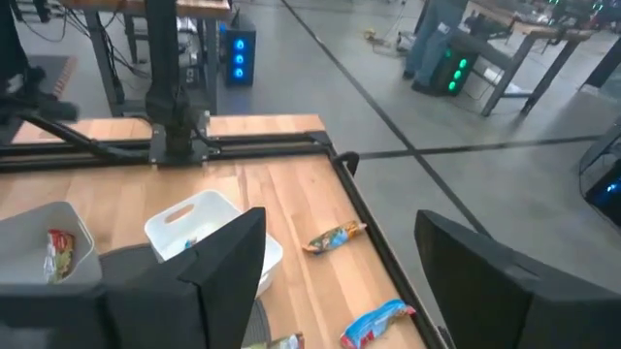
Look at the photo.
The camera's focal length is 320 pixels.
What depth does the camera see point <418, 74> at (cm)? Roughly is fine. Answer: 349 centimetres or so.
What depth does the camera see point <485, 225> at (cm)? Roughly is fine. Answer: 201 centimetres or so.
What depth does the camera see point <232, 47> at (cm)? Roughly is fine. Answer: 266 centimetres or so.
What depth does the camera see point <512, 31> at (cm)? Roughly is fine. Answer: 289 centimetres or so.
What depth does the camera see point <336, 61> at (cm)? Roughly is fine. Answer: 374 centimetres or so.
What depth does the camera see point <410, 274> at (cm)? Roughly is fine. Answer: 163 centimetres or so.
